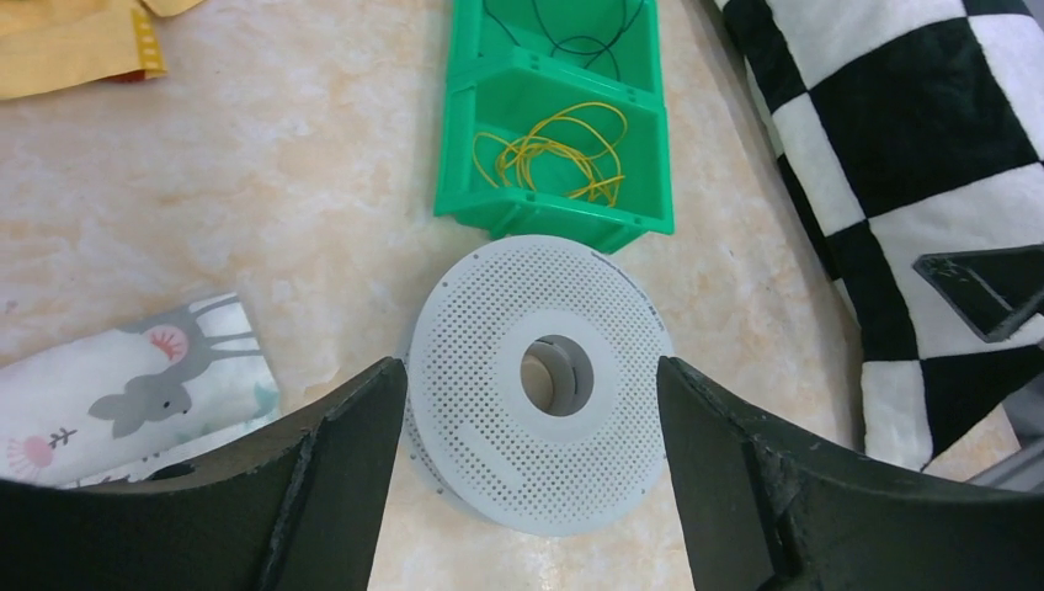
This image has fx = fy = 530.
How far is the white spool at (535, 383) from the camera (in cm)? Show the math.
Physical span: about 19.5 cm
Opposite edges: (524, 531), (547, 236)
Span in pixels = sqrt((547 - 524)^2 + (531 - 236)^2) = 296 px
Depth = focal length * physical span / span in pixels = 530 * 19.5 / 296 = 34.9 cm
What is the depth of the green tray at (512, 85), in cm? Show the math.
Physical span: about 18.4 cm
Opposite edges: (443, 126), (666, 126)
Span in pixels = 666 - 443 = 223 px
Depth = focal length * physical span / span in pixels = 530 * 18.4 / 223 = 43.7 cm
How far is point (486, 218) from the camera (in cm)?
40.7
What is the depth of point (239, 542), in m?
0.066
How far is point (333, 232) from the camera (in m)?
0.388
